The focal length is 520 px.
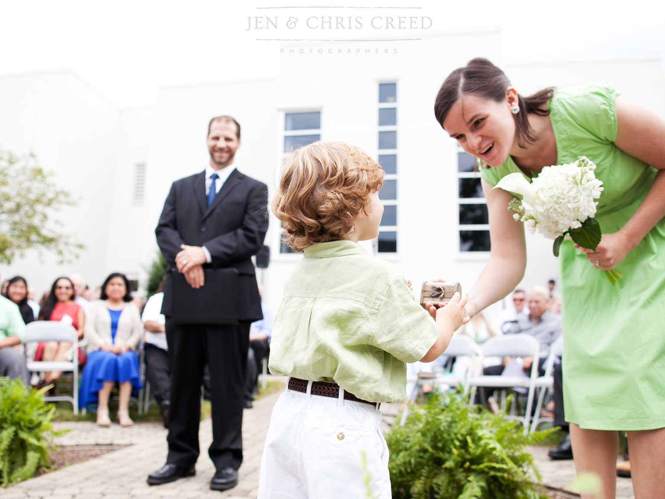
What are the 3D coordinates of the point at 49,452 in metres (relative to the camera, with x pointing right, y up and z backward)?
(-2.32, -1.66, -4.26)

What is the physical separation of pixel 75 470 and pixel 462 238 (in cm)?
1171

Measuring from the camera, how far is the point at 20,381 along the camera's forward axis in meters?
3.87

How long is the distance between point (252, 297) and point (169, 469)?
4.06ft

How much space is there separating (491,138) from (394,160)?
12.7 m

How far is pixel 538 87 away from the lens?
46.3 feet

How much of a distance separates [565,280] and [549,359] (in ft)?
13.5

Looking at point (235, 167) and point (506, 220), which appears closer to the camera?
point (506, 220)

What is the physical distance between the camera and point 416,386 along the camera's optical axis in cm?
583

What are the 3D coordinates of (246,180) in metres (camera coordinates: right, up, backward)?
(-0.61, 0.49, -3.69)

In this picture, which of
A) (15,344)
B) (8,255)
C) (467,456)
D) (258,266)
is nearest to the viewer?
(467,456)

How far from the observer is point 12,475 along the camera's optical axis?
3344 mm

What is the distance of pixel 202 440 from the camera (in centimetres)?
499

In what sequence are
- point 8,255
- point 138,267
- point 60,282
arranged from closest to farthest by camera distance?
point 60,282 → point 8,255 → point 138,267

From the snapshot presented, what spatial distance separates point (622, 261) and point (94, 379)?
6.19 metres

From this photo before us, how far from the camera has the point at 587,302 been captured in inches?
77.7

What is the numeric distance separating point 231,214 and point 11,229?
1546cm

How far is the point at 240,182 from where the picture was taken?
3.65 m

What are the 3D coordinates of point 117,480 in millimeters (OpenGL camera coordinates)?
(-1435, -1540, -3467)

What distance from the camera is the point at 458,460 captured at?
95.9 inches

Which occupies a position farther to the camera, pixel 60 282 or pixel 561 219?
pixel 60 282

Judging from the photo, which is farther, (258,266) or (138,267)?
(138,267)

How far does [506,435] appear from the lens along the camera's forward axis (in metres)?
2.59
